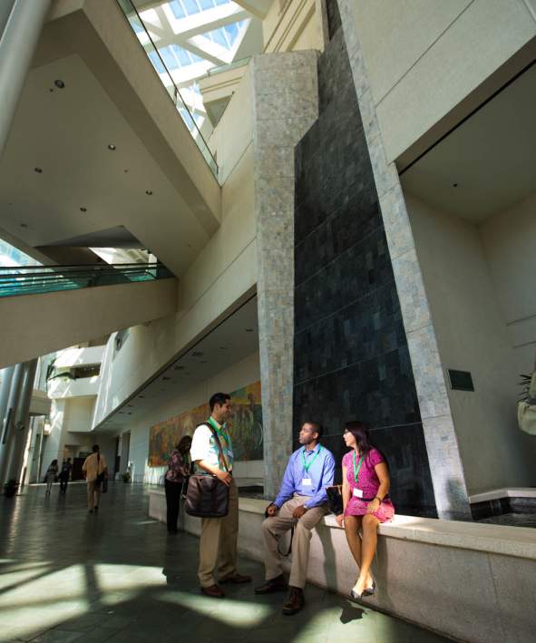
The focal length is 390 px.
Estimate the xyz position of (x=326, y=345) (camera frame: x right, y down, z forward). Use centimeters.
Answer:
(86, 36, 571)

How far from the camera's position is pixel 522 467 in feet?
15.0

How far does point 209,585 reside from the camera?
3.16m

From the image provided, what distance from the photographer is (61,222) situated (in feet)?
39.0

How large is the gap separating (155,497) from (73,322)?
5180 millimetres

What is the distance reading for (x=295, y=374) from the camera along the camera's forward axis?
6.34m

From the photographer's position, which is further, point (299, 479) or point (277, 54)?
point (277, 54)

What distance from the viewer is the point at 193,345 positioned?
12.5 metres

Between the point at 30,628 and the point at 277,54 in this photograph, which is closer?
the point at 30,628

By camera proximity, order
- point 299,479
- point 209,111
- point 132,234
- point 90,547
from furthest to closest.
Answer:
1. point 209,111
2. point 132,234
3. point 90,547
4. point 299,479

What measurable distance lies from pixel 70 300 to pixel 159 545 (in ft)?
24.6

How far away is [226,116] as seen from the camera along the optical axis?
41.2ft

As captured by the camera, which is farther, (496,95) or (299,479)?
(496,95)

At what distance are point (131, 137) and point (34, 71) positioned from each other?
1999mm

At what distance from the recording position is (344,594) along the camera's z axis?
3123 millimetres

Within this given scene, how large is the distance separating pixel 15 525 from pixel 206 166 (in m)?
9.46

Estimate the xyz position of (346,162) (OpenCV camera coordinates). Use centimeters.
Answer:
(120, -242, 598)

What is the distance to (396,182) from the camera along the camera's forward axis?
4.97 metres

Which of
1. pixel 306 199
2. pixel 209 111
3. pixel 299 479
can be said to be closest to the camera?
pixel 299 479

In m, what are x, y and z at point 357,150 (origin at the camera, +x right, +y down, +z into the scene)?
(1.32, -2.52, 5.77)

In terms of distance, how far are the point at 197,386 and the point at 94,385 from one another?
65.9 feet

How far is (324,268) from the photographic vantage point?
20.0ft

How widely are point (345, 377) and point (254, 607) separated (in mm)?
2904
